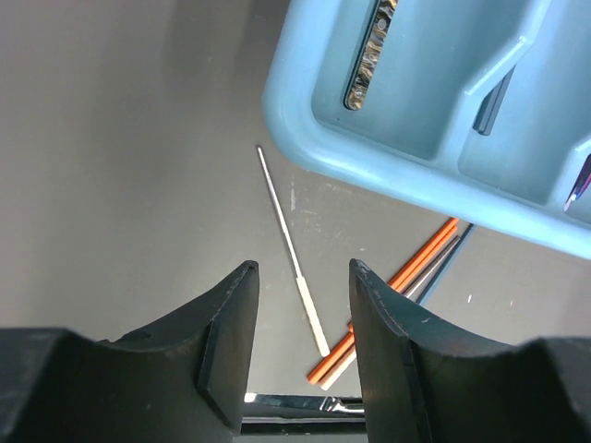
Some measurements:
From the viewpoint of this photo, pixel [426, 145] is 277mm away.
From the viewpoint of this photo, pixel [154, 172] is 226mm away.
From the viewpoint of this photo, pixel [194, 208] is 241mm away.
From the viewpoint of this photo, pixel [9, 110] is 192mm away.
